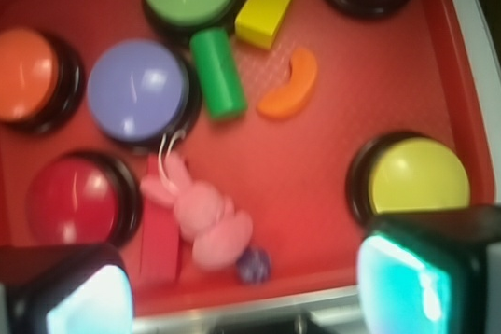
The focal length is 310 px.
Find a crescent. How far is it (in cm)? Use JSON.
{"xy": [289, 85], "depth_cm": 23.5}
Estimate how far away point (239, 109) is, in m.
0.222
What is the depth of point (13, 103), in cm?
22.4
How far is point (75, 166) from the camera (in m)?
0.218
